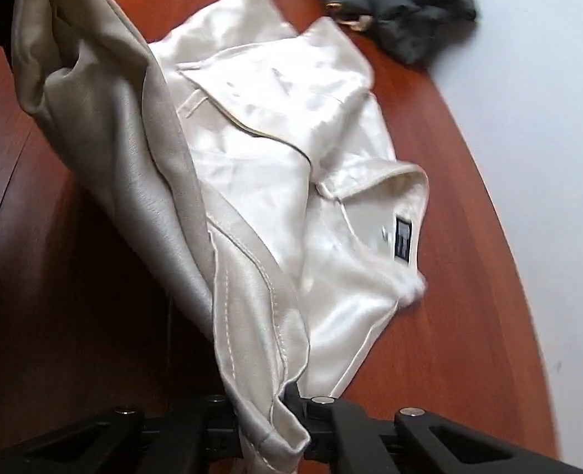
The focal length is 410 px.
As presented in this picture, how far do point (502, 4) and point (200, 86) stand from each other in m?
0.649

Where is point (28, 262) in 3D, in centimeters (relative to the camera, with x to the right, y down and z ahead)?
(-16.7, 1.3, 22.0)

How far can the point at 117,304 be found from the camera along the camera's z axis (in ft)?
0.789

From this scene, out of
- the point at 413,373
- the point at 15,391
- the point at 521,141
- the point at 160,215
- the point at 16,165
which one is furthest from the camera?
the point at 521,141

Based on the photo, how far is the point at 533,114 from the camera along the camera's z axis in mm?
546

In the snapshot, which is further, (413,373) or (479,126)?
(479,126)

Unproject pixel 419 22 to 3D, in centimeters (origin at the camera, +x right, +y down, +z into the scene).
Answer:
(24.7, -40.9, 67.1)

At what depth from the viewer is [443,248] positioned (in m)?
0.493

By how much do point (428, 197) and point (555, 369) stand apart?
28.8 centimetres

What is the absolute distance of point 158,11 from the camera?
419mm

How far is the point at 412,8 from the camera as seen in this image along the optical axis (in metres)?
0.637

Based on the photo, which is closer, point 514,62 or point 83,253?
point 83,253

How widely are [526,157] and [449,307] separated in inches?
11.50

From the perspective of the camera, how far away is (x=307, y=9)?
24.92 inches

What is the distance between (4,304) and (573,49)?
0.771 metres

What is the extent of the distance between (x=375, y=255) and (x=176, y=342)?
0.703 feet

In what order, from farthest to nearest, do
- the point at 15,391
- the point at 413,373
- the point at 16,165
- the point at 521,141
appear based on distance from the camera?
the point at 521,141
the point at 413,373
the point at 16,165
the point at 15,391

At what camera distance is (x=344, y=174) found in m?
0.412

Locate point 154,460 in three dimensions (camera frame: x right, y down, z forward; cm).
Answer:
(-2.4, 3.9, 6.0)

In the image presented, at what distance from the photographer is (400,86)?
666mm

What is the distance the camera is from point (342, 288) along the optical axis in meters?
0.342

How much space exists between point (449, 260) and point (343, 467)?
1.531 ft

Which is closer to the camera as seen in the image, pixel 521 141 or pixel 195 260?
pixel 195 260
